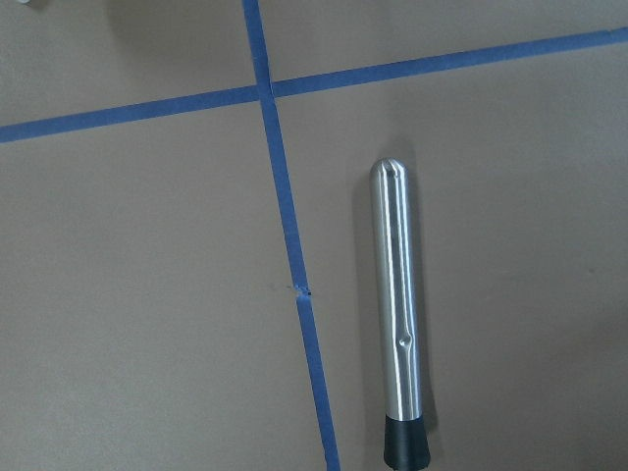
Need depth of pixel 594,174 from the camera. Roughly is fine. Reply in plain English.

The depth of pixel 594,174 is 12 in.

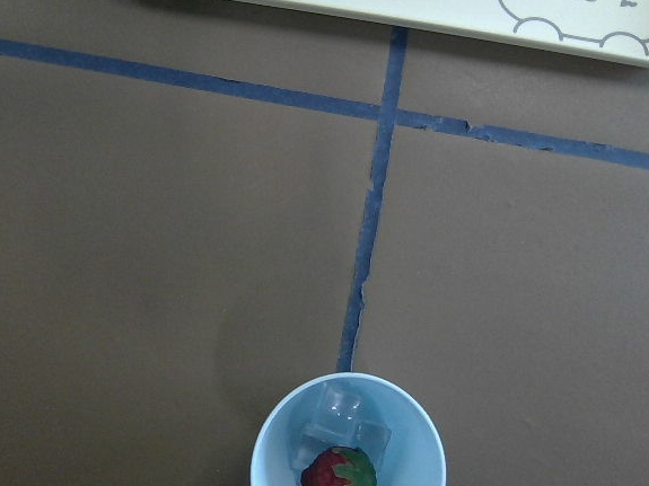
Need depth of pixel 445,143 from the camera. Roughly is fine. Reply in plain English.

The depth of pixel 445,143 is 12 in.

